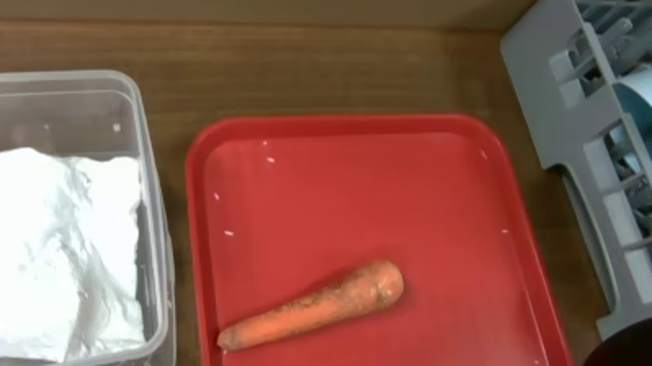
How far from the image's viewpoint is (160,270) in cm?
34.4

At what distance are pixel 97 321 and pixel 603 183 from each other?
1.392ft

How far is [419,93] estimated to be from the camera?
53.6cm

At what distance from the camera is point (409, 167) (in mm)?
493

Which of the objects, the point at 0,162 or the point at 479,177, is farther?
the point at 479,177

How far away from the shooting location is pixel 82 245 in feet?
1.165

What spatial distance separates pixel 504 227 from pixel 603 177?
9.5cm

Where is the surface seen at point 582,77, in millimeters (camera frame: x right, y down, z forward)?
(236, -96, 496)

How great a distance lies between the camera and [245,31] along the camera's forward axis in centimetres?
51.7

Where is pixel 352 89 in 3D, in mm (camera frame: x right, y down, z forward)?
(25, -89, 518)

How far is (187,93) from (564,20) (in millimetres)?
354

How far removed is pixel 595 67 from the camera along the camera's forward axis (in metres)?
0.497

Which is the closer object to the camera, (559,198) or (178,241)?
(178,241)

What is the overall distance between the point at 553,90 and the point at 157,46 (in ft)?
1.230

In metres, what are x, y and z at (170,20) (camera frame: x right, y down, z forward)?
(-0.143, -0.149, 0.497)

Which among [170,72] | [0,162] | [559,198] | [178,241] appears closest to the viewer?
[0,162]

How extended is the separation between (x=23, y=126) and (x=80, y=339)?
0.501 ft

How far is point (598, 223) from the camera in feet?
1.545

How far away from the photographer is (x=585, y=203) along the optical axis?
483 millimetres

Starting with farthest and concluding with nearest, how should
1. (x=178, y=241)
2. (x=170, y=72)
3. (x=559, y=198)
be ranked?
(x=559, y=198)
(x=170, y=72)
(x=178, y=241)

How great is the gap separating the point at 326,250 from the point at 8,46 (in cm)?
32.0

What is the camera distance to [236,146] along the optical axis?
458 mm

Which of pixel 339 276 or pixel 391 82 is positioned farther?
pixel 391 82
